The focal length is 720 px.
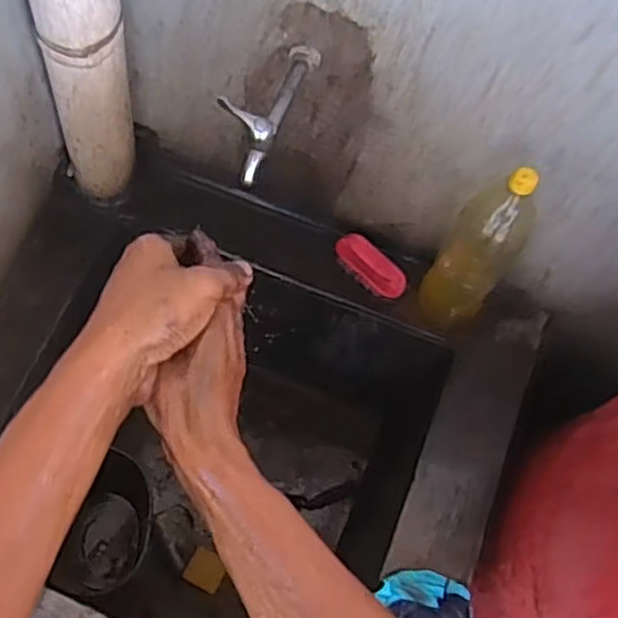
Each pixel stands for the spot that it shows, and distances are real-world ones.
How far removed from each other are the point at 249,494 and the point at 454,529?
3.444ft

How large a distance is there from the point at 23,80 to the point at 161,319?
2.254 feet

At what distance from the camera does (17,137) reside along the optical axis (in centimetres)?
96.8

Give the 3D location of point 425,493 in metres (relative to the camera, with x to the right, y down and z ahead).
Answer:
(0.213, 0.352, 1.398)

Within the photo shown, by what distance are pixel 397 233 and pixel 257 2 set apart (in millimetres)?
428

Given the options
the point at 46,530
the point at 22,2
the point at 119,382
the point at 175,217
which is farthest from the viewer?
the point at 175,217

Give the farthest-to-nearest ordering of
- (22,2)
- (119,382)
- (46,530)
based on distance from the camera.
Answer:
(22,2) → (119,382) → (46,530)

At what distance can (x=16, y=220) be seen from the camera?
105.2 cm

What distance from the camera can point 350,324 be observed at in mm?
1290

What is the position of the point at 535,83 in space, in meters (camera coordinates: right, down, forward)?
(0.242, -0.246, 0.864)

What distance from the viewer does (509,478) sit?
1.294 meters

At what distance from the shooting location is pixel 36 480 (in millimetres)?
350

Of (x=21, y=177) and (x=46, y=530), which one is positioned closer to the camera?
(x=46, y=530)

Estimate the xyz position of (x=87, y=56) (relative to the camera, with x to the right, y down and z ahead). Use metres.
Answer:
(-0.279, -0.315, 0.880)

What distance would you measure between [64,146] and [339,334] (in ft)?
1.864

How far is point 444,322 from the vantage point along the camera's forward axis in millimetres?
1168

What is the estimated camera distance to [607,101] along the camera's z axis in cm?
85.4

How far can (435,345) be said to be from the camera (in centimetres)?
119.5

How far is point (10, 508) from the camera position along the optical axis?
1.101 ft

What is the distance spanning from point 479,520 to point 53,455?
1102 mm

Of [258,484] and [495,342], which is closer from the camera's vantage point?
[258,484]

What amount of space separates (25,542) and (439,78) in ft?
2.399

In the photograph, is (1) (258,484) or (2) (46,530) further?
(1) (258,484)
